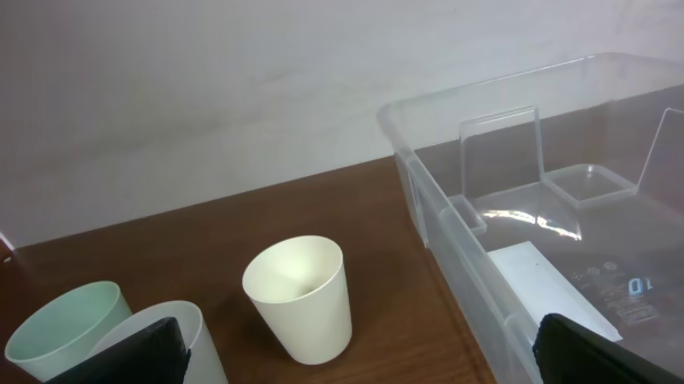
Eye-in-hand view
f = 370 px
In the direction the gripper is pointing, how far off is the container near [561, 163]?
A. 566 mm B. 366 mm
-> B.
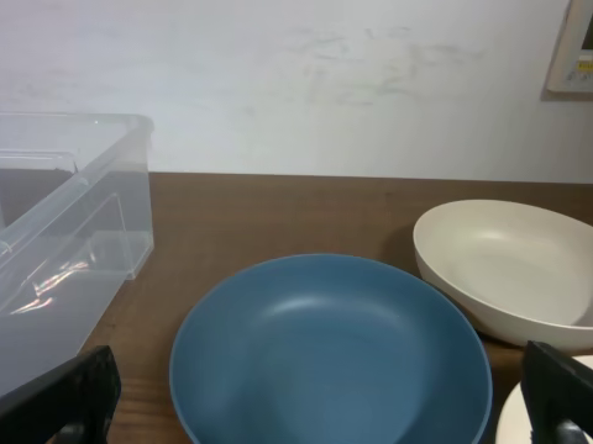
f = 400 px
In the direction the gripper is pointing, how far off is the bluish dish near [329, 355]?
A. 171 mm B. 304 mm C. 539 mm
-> A.
